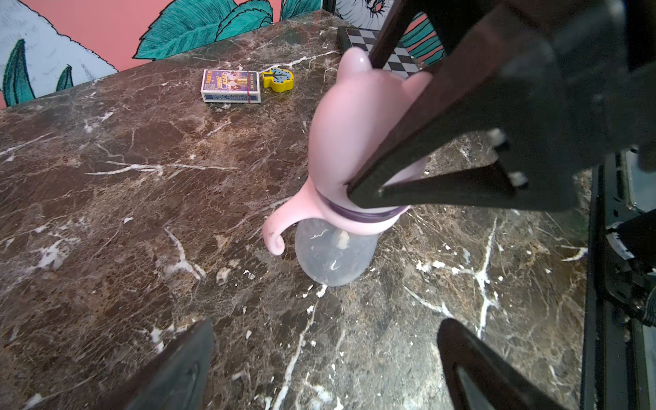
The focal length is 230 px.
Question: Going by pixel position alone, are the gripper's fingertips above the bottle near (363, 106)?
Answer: no

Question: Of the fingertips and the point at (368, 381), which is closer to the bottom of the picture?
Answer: the point at (368, 381)

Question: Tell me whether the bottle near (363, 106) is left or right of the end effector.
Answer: right

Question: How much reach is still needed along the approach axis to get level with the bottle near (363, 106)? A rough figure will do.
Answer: 5cm

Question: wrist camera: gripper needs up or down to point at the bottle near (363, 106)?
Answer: up

